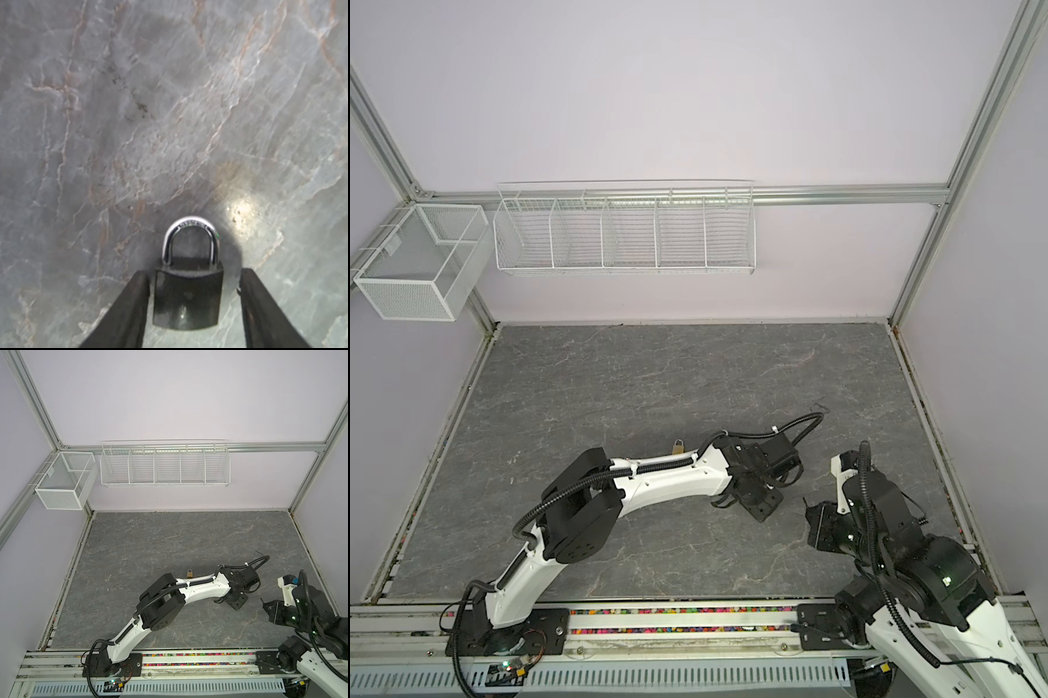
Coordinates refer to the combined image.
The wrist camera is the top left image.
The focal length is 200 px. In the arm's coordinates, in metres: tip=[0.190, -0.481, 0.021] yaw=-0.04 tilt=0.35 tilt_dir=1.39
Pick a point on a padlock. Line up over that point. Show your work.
Padlock: at (186, 297)
Spot straight below the gripper: (189, 284)
Error right in the picture ~ -0.002 m
Error up in the picture ~ -0.003 m
Picture right, in the arm's axes = (cos(yaw), sin(yaw)) = (cos(-0.04), sin(-0.04)) = (0.999, -0.040)
Picture up, in the arm's axes = (-sin(yaw), cos(yaw)) = (0.040, 0.999)
Move = error right * picture right + error up * picture up = -0.002 * (0.999, -0.040) + (-0.003) * (0.040, 0.999) = (-0.002, -0.003) m
Target = tip + move = (0.190, -0.481) + (-0.002, -0.003) = (0.188, -0.484) m
Distance to move = sqrt((-0.002)**2 + (-0.003)**2) = 0.004 m
Lined up before moving (within 0.02 m)? 0.004 < 0.02, so yes
